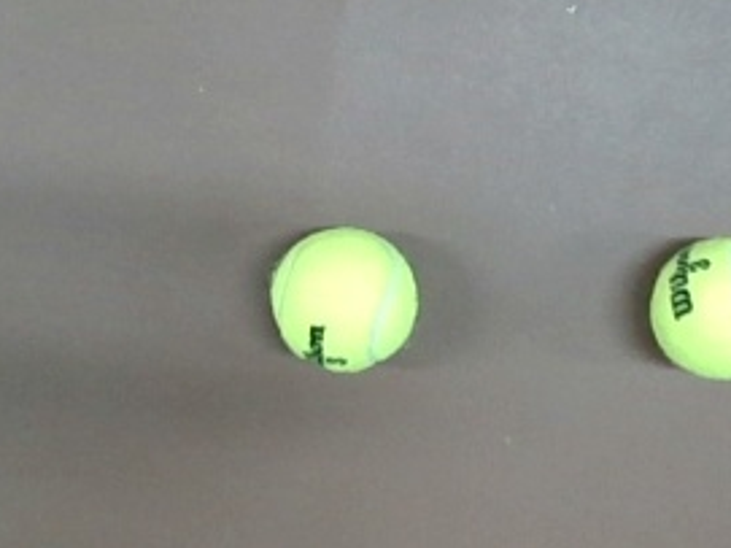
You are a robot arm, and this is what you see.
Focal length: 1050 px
**Can you tell how far the point at <635, 90> is from the camera?
Options: 33.7cm | 22.5cm | 15.1cm | 50.4cm**
50.4cm

**Judging from the image, how far is the point at <557, 20> from the point at <551, 457>?
Options: 4.5cm | 21.9cm | 12.9cm | 7.6cm**
21.9cm

**what is distance of the point at <281, 193> to the camera
Options: 52.0cm | 83.2cm**
52.0cm

**is the point at <400, 68> closer than 110cm to the camera
Options: Yes | No**
Yes

**How far is the point at <557, 20> from where the picture was taken?
Options: 14.9cm | 50.1cm | 33.5cm | 22.3cm**
50.1cm

